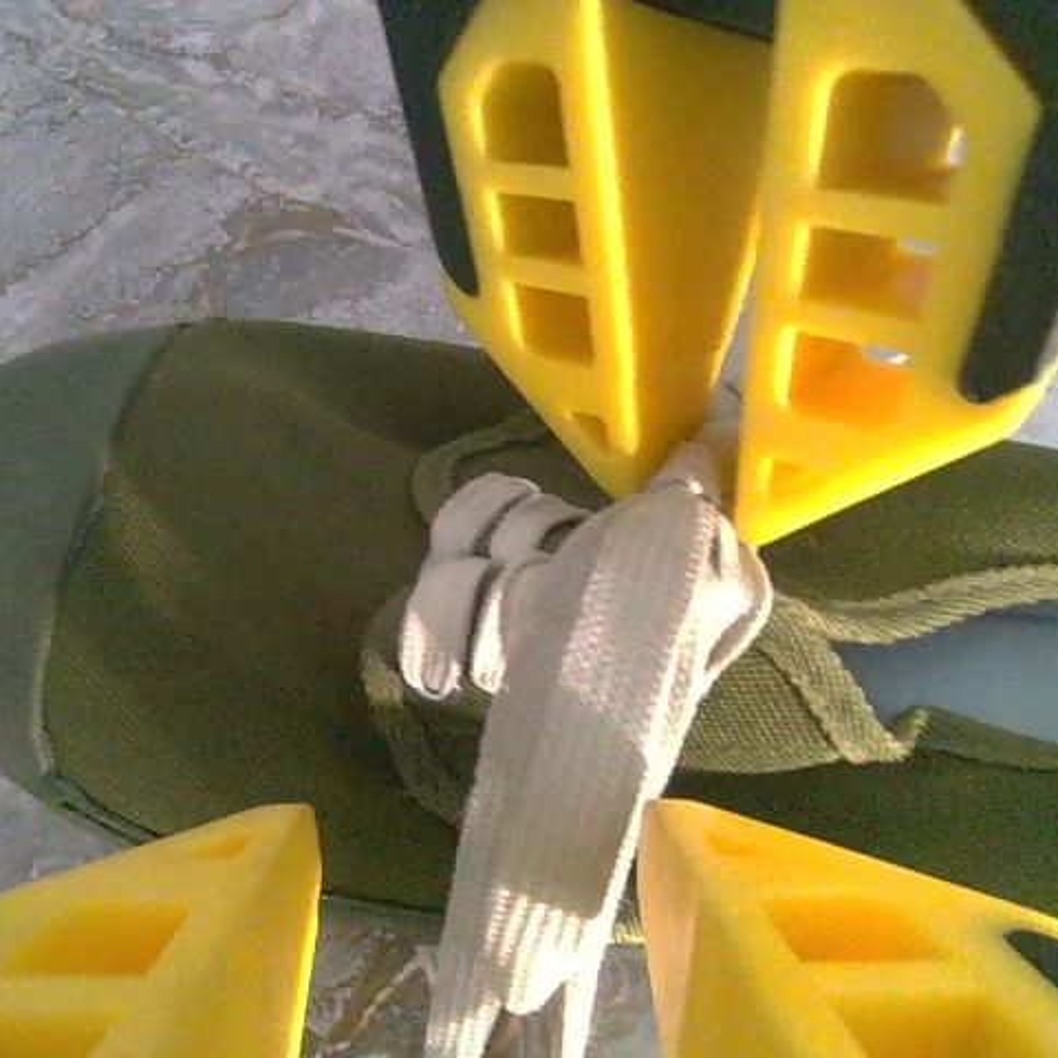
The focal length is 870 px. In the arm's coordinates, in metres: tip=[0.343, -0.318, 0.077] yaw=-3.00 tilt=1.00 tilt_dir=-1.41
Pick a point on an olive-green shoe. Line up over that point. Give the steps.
Olive-green shoe: at (159, 530)
Spot straight below the gripper: (479, 859)
Offset right in the picture ≈ -0.052 m
Offset up in the picture ≈ 0.054 m
Picture right, in the arm's axes = (cos(yaw), sin(yaw)) = (cos(-3.00), sin(-3.00)) = (-0.990, -0.141)
Picture up, in the arm's axes = (-sin(yaw), cos(yaw)) = (0.141, -0.990)
Move = offset right * picture right + offset up * picture up = -0.052 * (-0.990, -0.141) + 0.054 * (0.141, -0.990) = (0.059, -0.046) m
New position = tip + move = (0.343, -0.318) + (0.059, -0.046) = (0.402, -0.364) m
Distance to move = sqrt(0.059^2 + (-0.046)^2) = 0.075 m
Lined up already (within 0.02 m)? 0.075 >= 0.02, so no
